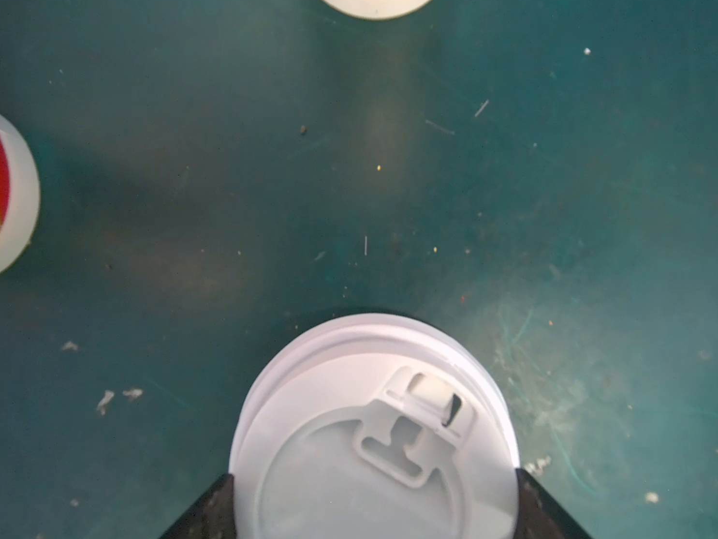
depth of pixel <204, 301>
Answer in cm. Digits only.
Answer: 11.4
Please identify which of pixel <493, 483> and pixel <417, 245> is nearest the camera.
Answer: pixel <493, 483>
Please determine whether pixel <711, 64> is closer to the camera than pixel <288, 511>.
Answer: Nope.
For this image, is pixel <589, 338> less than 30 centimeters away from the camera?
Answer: Yep.
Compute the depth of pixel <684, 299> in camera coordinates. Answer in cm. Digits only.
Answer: 10.4
